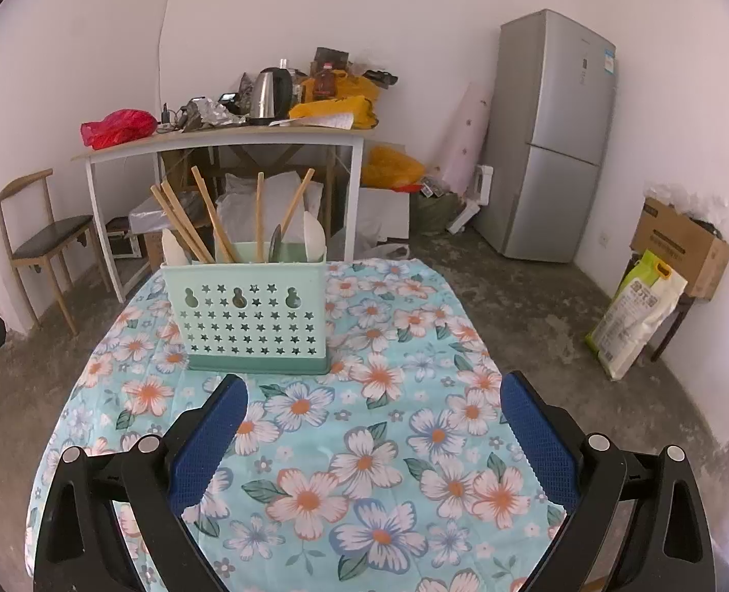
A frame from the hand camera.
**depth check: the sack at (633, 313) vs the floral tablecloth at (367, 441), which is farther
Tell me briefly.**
The sack, by depth.

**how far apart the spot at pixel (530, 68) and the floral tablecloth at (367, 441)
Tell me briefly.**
Roughly 1972 millimetres in a straight line.

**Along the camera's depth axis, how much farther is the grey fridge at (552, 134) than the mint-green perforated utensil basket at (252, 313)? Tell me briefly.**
1059 millimetres more distance.

